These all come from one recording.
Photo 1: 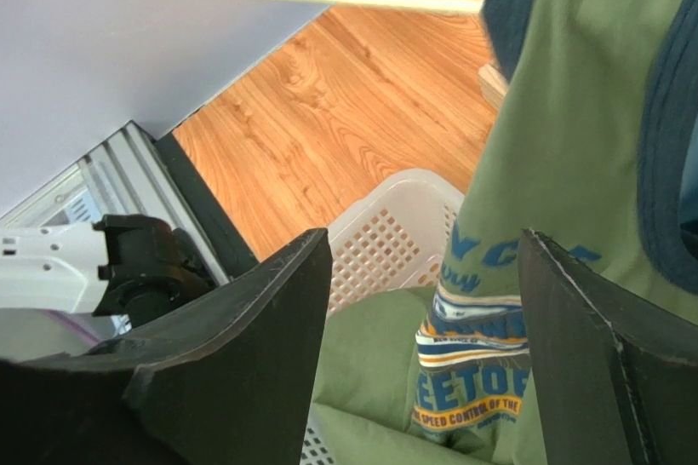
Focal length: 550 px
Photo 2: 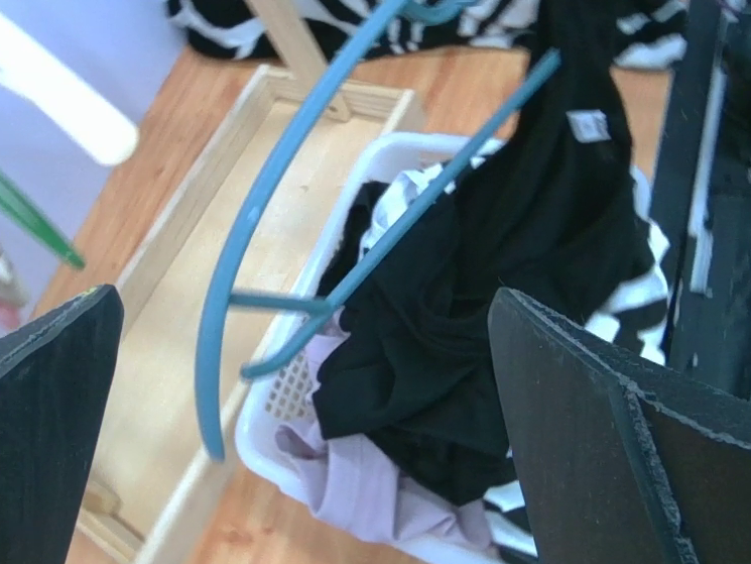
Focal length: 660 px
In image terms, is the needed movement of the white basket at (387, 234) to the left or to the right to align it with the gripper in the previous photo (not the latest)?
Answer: Right.
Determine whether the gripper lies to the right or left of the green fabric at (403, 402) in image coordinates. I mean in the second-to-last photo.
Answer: Right.
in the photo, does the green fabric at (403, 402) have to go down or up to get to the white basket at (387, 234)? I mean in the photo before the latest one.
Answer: Up.
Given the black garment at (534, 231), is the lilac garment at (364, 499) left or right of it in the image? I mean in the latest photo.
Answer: Left.
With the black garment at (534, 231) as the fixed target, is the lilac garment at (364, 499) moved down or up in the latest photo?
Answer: Up.
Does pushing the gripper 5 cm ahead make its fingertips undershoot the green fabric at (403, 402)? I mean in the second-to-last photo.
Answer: Yes.
